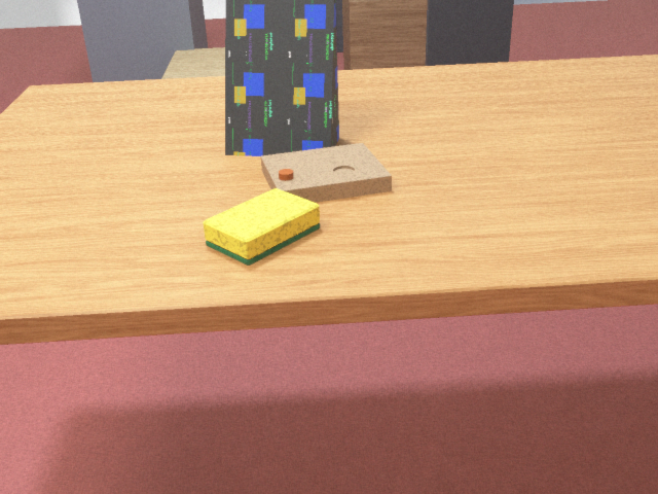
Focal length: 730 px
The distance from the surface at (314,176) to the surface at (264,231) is 151 millimeters.
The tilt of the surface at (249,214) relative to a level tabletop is 0°.
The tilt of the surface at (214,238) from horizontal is 88°.
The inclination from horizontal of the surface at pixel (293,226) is 90°.
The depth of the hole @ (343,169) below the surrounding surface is 3 millimeters.
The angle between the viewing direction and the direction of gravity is 61°.
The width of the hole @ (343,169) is 25 millimeters.
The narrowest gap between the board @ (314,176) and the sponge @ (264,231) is 8 millimeters.
